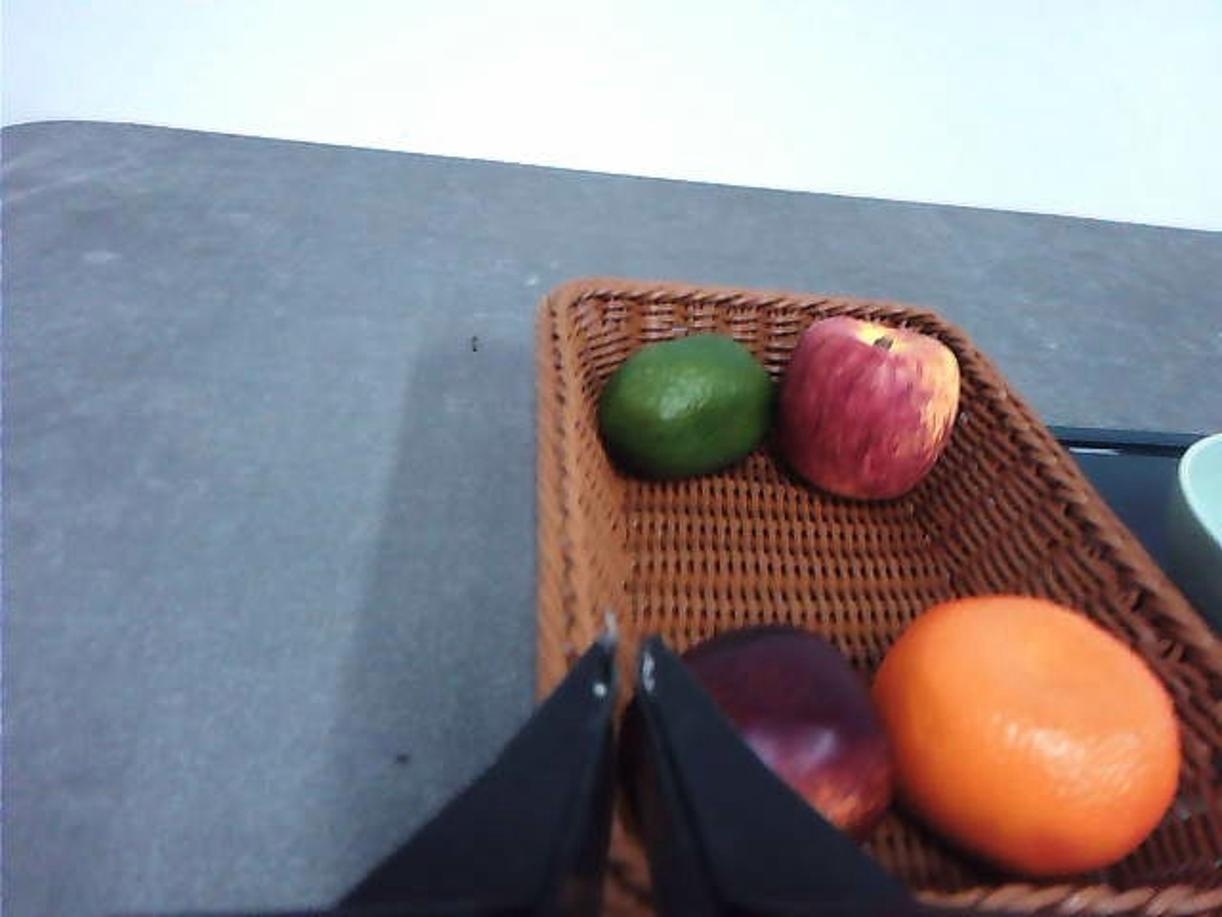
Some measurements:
Width-wise, the green fruit near (684, 409) comes in at 2.9 inches.
Width-wise, the apple near (867, 386) comes in at 2.7 inches.
Seen from the camera, the apple near (867, 386) lies at a depth of 13.1 inches.
The z-distance from the camera to the green fruit near (684, 409) is 13.2 inches.
